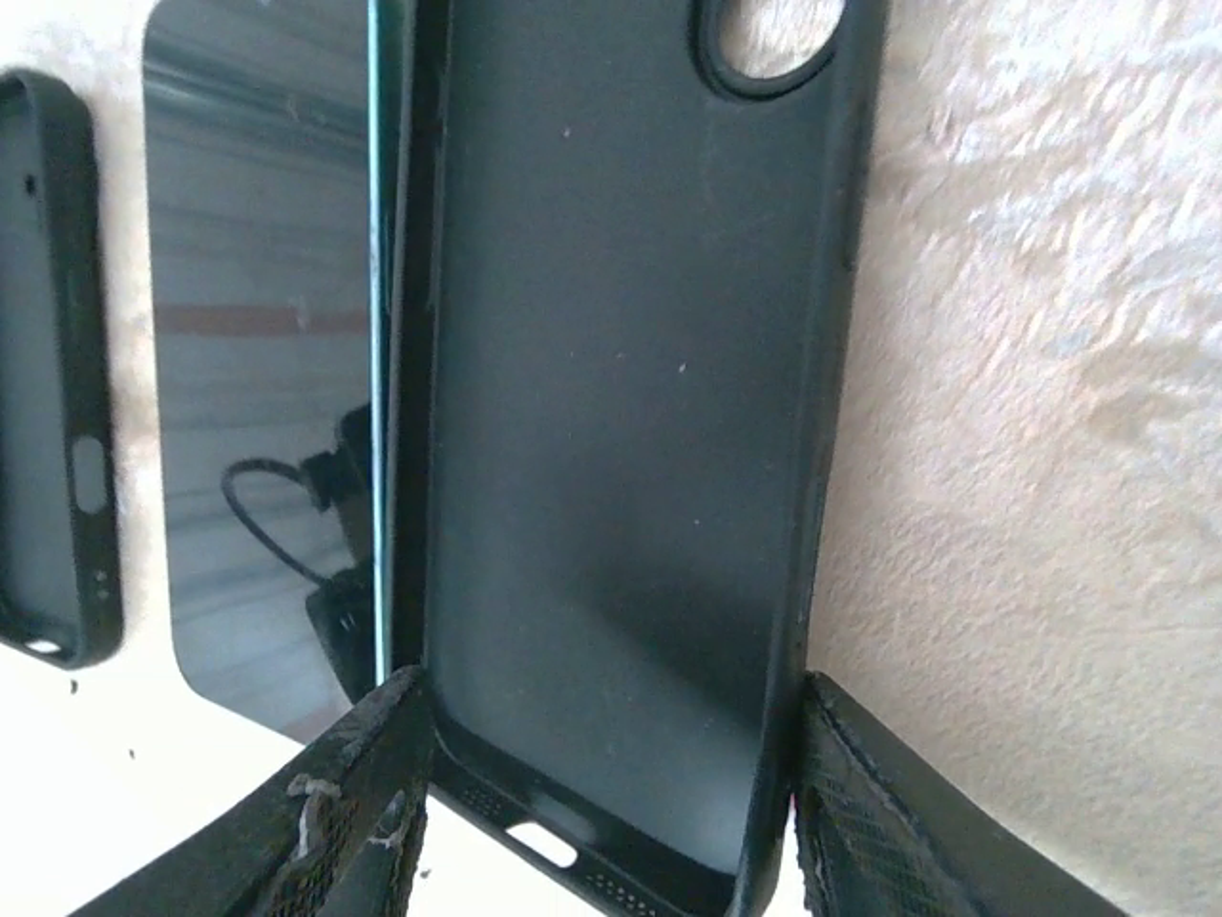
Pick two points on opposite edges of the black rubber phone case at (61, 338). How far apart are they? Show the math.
True size ~ 14.9 cm
Opposite edges: (61, 83), (61, 663)
Size in pixels = 663 - 83 = 580 px
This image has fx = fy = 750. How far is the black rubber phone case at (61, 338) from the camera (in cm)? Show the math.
Depth = focal length * true size / size in pixels = 750 * 14.9 / 580 = 19.3 cm
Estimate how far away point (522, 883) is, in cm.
12.9
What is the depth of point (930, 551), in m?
0.09
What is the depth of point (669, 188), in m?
0.10
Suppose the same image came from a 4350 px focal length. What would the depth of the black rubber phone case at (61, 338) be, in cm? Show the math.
Depth = focal length * true size / size in pixels = 4350 * 14.9 / 580 = 111.8 cm
